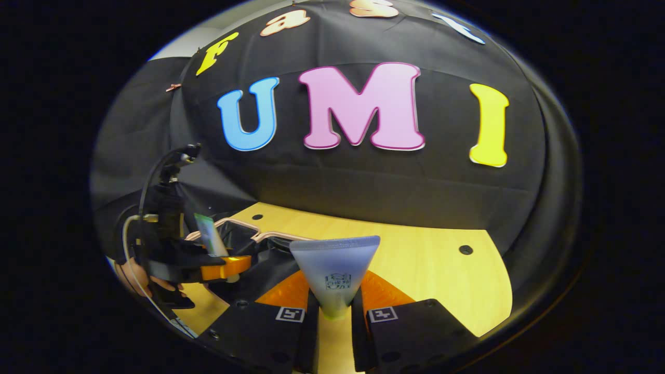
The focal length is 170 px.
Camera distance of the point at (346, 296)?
It's 8.5 cm away.
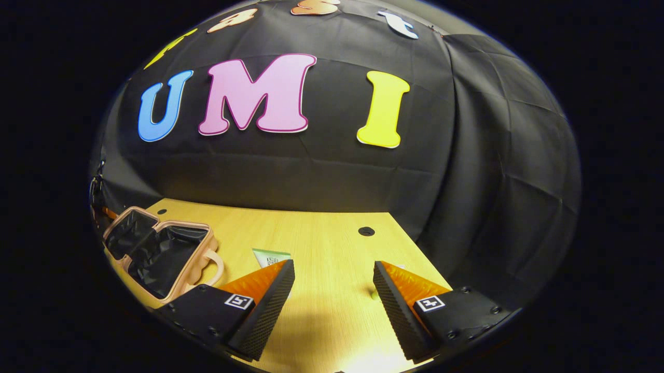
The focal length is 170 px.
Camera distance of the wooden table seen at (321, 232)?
It's 49.9 cm away.
